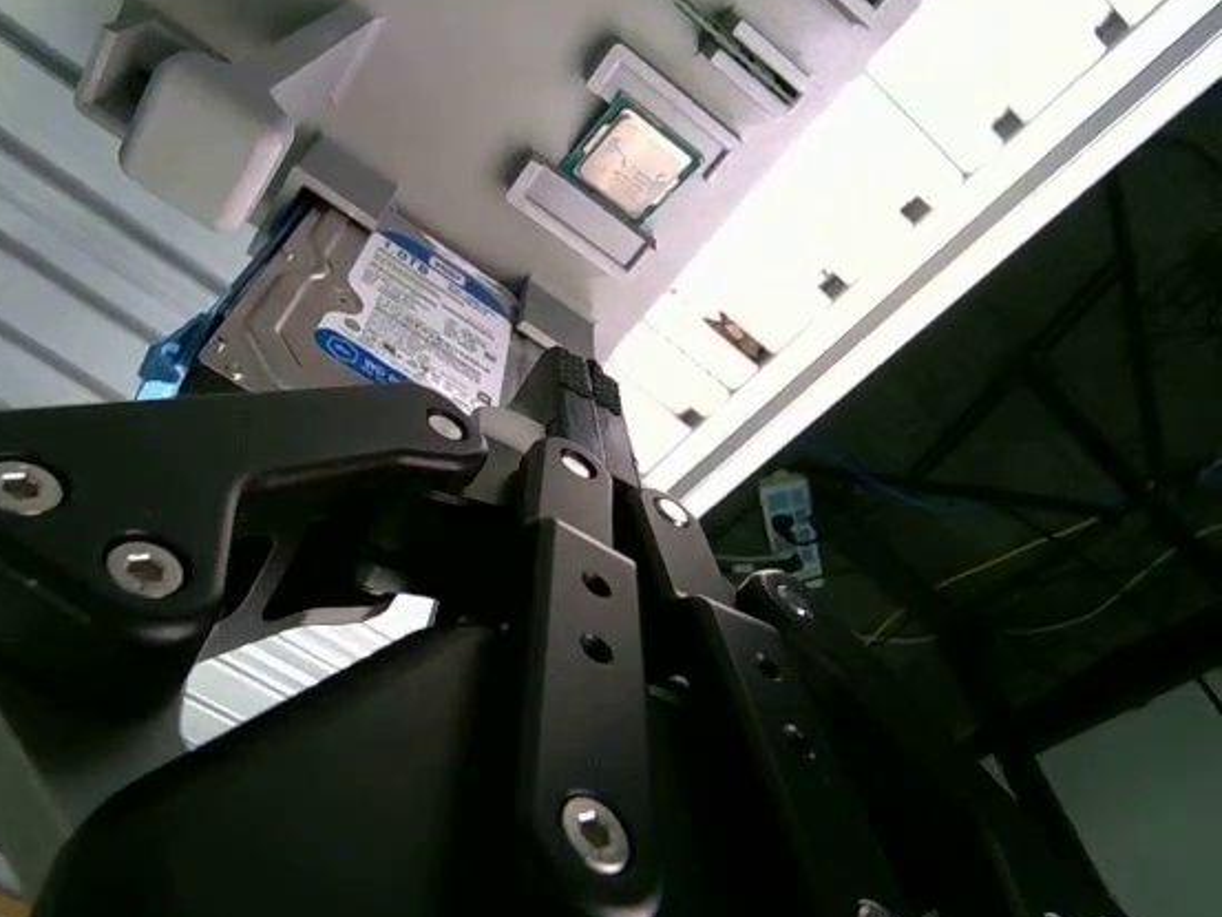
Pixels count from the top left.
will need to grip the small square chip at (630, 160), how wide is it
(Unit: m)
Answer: 0.035 m
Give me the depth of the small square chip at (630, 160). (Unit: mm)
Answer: 307 mm
